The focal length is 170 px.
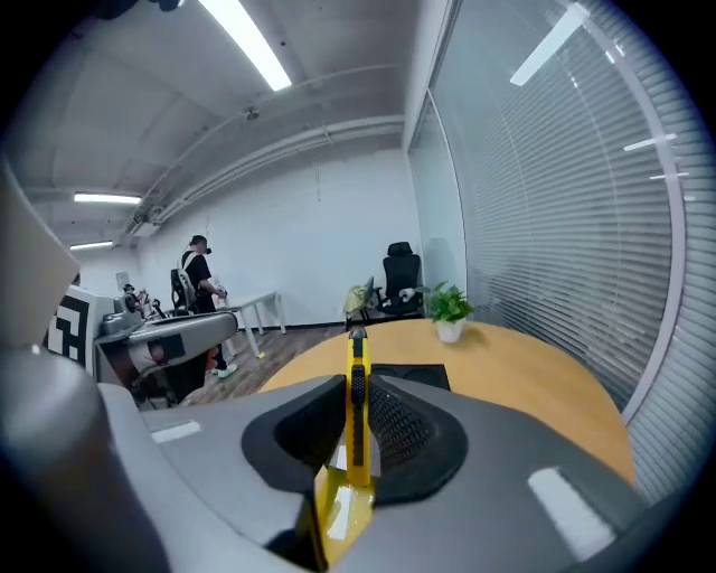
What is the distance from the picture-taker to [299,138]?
5.394ft

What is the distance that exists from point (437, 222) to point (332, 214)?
60.08 inches

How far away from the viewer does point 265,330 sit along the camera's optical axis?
2875 mm

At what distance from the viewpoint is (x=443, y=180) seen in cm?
111.7

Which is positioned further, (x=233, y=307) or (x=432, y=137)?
(x=233, y=307)

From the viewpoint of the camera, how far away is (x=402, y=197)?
7.131 ft

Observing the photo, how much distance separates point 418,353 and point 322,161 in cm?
281.0

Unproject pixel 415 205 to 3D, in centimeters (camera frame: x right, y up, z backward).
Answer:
(76.0, 110.6, -206.3)

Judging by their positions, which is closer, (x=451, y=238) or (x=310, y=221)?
(x=451, y=238)

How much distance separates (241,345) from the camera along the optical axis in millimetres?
2342

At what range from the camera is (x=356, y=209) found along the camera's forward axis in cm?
229.9

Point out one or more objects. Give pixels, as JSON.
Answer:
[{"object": "yellow utility knife", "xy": [356, 414]}, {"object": "person", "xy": [199, 280]}]

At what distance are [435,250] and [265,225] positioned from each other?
255.3 centimetres

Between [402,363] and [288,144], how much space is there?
2.664 meters

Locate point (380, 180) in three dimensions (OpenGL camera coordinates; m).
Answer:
(0.318, 1.534, -2.165)

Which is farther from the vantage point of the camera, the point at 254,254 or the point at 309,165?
the point at 254,254

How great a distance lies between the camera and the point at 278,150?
1.779 metres

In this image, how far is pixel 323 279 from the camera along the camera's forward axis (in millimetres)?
2577
